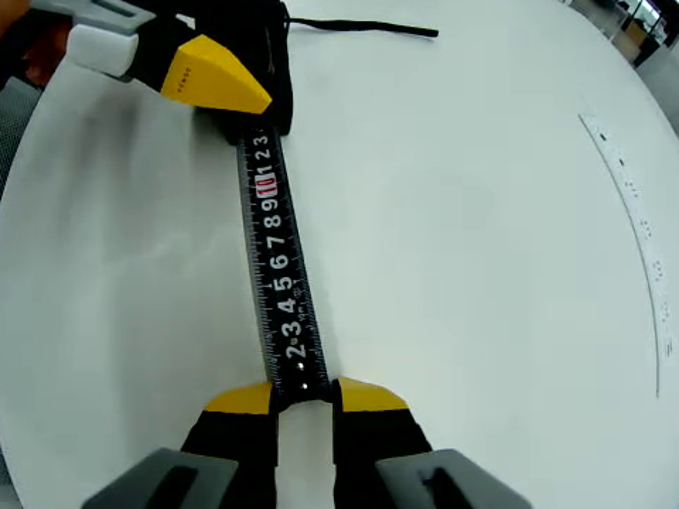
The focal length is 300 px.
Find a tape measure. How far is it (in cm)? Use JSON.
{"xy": [290, 335], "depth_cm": 11.5}
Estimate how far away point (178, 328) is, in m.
0.13
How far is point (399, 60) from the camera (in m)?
0.20
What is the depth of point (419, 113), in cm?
17.4
